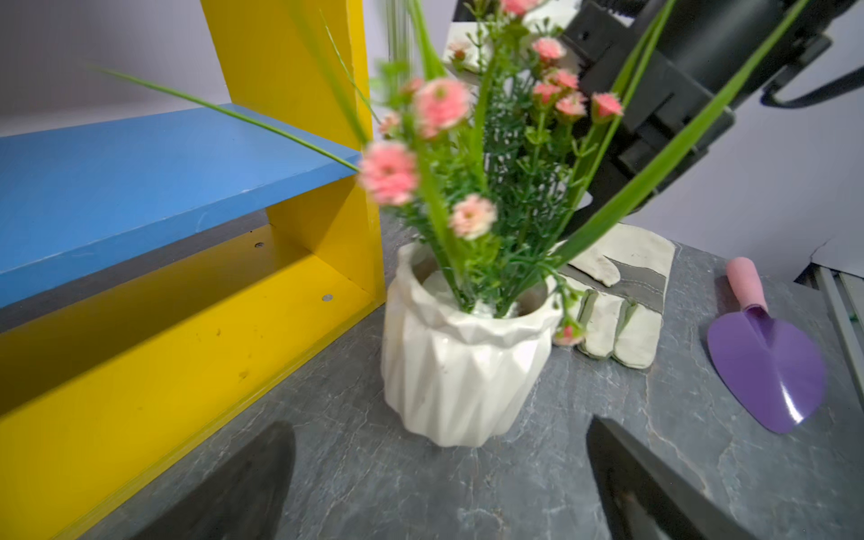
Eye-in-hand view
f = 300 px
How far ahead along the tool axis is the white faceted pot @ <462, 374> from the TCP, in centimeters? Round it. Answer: 3 centimeters
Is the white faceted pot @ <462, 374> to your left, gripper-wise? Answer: nope
